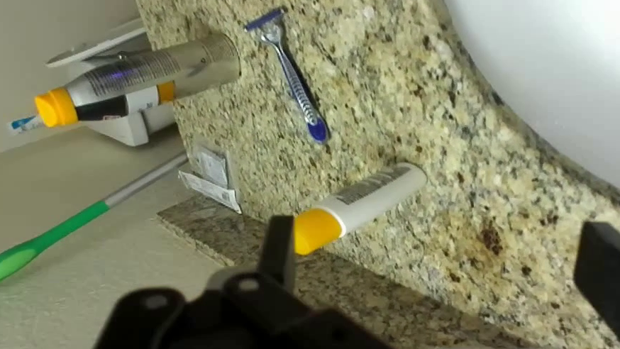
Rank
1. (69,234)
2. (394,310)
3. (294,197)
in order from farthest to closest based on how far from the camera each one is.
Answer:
1. (69,234)
2. (294,197)
3. (394,310)

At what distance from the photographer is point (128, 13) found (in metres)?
1.754

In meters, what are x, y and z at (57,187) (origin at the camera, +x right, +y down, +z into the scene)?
(-0.530, 0.028, 1.135)

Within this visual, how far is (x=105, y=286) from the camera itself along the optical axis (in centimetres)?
64.4

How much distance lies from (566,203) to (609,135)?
4.5 cm

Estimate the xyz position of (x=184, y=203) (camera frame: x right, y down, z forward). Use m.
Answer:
(-0.192, 0.044, 0.811)

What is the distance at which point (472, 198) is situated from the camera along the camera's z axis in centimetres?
35.4

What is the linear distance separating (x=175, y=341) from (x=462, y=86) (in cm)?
27.1

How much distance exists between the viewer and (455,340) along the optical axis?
0.380 m

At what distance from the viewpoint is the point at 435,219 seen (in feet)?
1.294

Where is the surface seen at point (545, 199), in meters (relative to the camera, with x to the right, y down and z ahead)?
(0.142, 0.015, 0.305)

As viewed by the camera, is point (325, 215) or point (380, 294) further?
point (380, 294)

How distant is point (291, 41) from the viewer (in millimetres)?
467

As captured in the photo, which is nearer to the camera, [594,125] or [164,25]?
[594,125]

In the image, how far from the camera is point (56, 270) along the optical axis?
0.717 m

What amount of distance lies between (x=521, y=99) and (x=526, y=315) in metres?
0.150

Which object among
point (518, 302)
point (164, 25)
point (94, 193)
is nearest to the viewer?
point (518, 302)

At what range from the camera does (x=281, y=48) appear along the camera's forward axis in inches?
18.53

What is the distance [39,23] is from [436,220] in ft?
5.250

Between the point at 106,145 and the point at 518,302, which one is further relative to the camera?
the point at 106,145

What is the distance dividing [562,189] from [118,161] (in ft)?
3.592

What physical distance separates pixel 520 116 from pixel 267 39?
0.240 m

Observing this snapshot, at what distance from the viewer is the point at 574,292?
31.3 centimetres
